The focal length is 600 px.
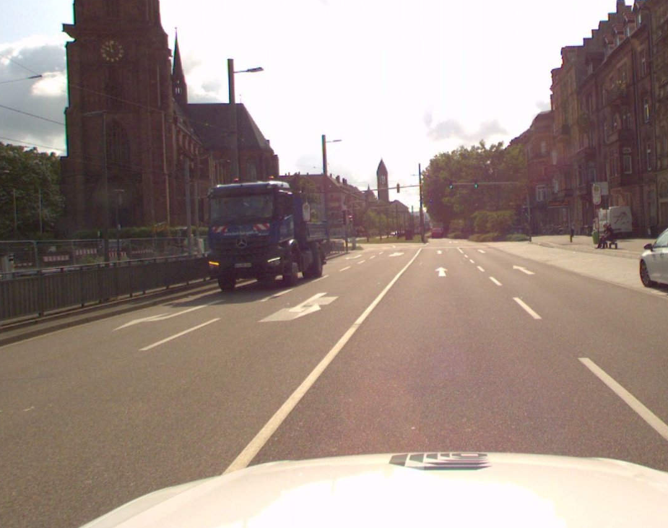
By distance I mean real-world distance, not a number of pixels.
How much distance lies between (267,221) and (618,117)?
3981cm

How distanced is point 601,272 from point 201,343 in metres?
13.5

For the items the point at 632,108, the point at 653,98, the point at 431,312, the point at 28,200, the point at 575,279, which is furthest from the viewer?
the point at 28,200

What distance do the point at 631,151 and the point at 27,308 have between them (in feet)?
146

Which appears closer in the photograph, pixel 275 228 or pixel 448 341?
pixel 448 341

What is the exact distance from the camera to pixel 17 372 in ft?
28.4

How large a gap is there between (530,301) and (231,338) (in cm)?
591

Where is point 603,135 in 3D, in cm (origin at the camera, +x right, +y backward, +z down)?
(2608, -5387, -1215)

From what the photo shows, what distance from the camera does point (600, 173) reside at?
54.7 m

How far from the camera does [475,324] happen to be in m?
9.48

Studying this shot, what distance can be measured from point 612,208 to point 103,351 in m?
43.9

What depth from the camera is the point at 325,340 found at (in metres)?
8.78

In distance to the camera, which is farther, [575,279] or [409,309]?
[575,279]

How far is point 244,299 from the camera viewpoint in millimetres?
16394

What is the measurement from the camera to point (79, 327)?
13.1 m

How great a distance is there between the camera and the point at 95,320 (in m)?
13.9

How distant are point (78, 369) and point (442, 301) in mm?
6749

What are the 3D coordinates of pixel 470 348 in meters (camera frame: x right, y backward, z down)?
(1.80, -7.63, 1.08)

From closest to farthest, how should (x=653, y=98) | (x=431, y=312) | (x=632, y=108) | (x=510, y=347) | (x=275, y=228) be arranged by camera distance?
1. (x=510, y=347)
2. (x=431, y=312)
3. (x=275, y=228)
4. (x=653, y=98)
5. (x=632, y=108)

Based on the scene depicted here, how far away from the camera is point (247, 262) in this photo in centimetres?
2014

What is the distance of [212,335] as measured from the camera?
10.3 meters

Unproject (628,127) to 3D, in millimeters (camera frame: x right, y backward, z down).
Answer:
(24029, -45019, -10867)

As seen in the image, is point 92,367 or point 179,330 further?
point 179,330
